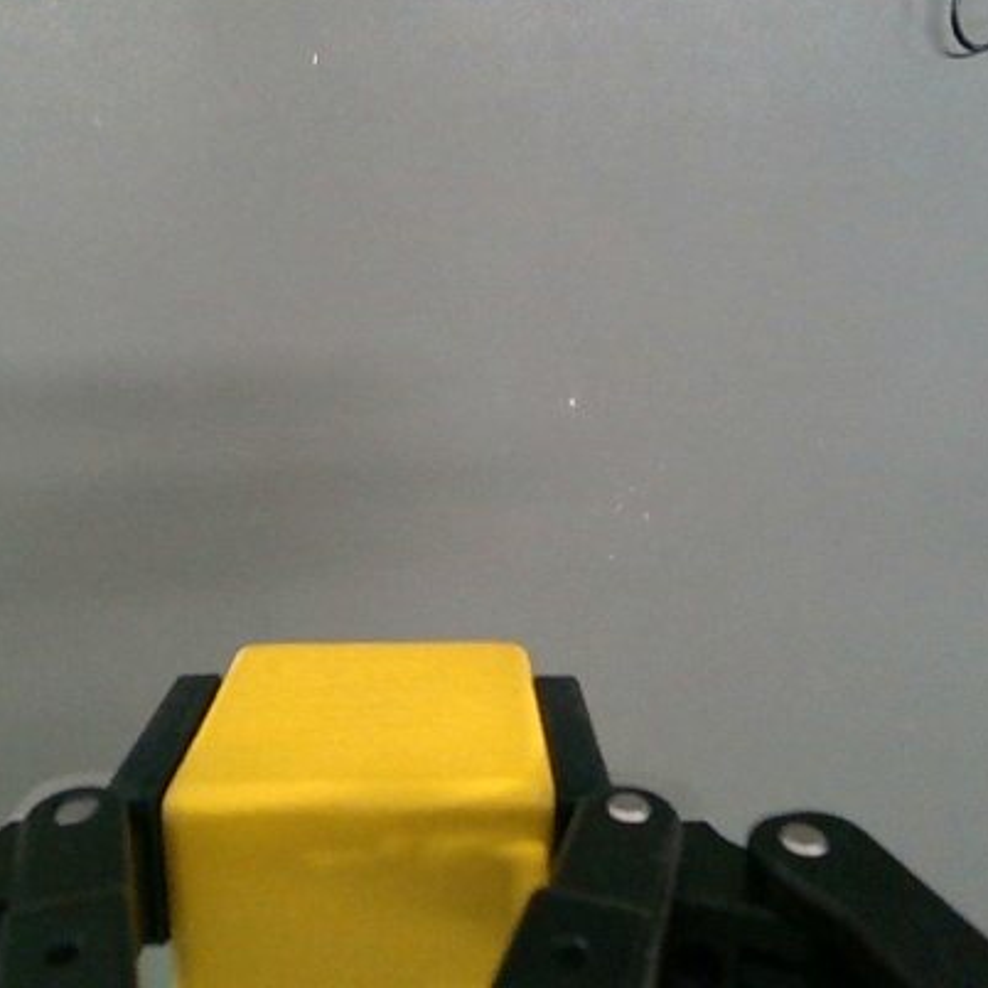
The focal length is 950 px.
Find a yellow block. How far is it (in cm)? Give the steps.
Location: (360, 802)
Edges: (163, 815), (551, 815)
Apparent size = 551 - 163 = 388 px
Physical size ≈ 4.7 cm
Distance = focal length * physical size / apparent size = 950 * 4.7 / 388 = 11.5 cm
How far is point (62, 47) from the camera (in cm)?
49.4
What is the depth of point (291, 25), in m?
0.490
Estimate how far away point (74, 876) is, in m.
0.099
